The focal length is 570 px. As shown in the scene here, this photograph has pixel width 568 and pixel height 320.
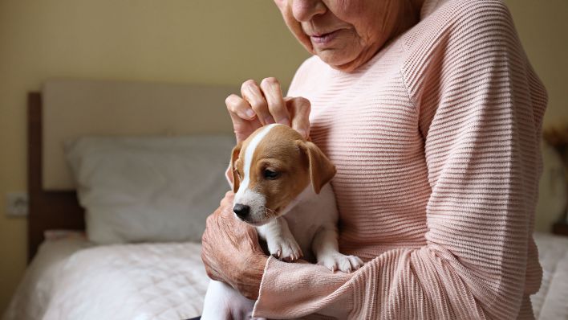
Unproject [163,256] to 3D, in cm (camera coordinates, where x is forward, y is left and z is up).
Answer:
(212, 45, -36)

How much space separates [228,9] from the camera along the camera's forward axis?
112 inches

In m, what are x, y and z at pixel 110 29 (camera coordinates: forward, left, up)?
(2.66, 0.81, 0.61)

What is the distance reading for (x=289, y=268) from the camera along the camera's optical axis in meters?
0.96

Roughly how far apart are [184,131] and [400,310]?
2.02m

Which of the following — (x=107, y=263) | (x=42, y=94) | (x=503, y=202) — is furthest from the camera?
(x=42, y=94)

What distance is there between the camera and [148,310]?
4.96 ft

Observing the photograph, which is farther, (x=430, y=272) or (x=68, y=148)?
(x=68, y=148)

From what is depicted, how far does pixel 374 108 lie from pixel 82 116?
191 cm

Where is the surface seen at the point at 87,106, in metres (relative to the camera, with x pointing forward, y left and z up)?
(2.61, 0.89, 0.24)

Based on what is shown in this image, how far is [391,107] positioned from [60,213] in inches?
82.3

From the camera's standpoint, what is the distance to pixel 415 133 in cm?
99

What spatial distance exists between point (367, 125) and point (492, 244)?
0.30 metres

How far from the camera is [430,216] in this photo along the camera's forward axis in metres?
0.96

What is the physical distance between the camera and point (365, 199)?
1056mm

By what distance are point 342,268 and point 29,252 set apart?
2101 mm

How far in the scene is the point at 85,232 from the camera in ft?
8.67

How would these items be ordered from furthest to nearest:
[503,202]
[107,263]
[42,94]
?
[42,94] > [107,263] > [503,202]

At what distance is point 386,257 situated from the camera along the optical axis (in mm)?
952

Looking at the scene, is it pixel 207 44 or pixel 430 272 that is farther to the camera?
pixel 207 44

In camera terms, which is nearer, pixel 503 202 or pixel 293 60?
pixel 503 202

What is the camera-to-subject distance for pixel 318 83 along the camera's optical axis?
1.32m

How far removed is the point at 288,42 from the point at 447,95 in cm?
211
